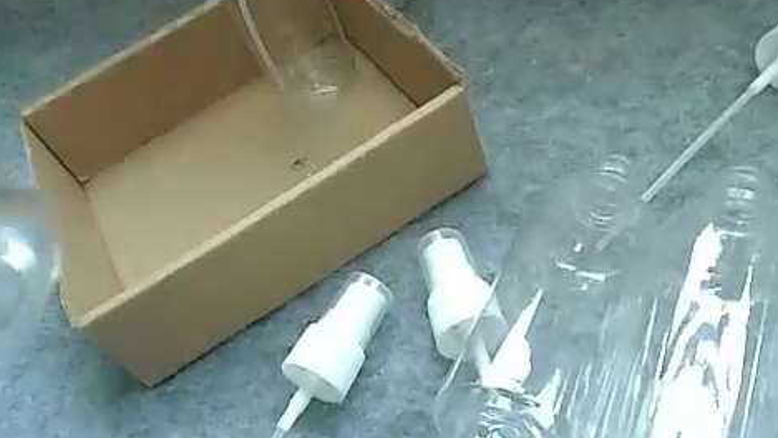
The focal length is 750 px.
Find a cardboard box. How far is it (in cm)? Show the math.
Position in the image: (284, 249)
Edge pixels: (61, 264), (423, 38)
Size in pixels = √((423 − 61)² + (264 − 38)²) = 427 px
True size ≈ 15.7 cm
Depth = focal length × true size / size in pixels = 750 × 15.7 / 427 = 27.6 cm
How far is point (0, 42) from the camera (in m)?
0.479
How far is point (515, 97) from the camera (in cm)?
31.2
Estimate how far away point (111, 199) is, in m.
0.345
